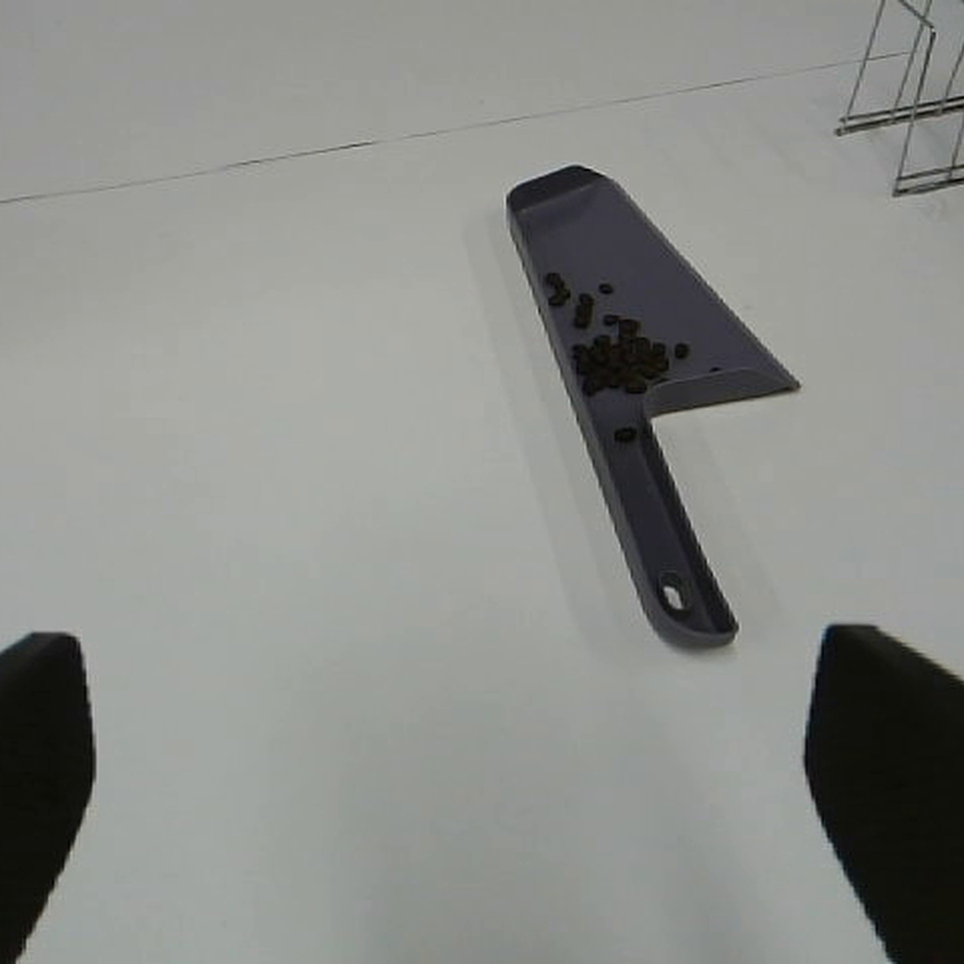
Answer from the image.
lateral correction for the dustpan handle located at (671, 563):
right
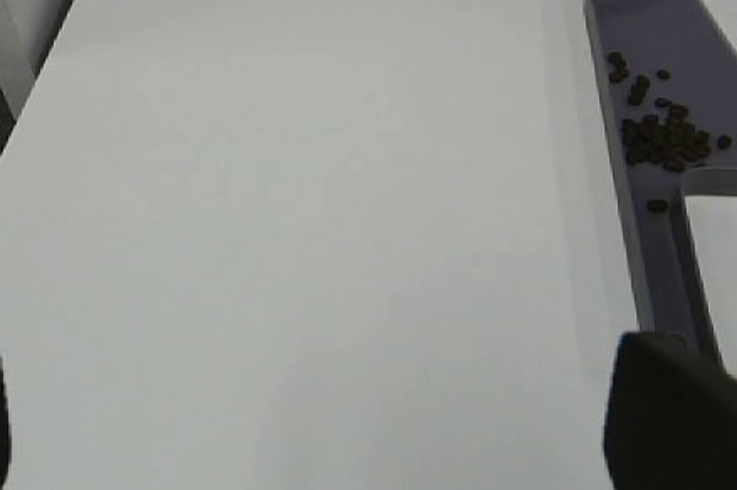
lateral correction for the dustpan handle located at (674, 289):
right
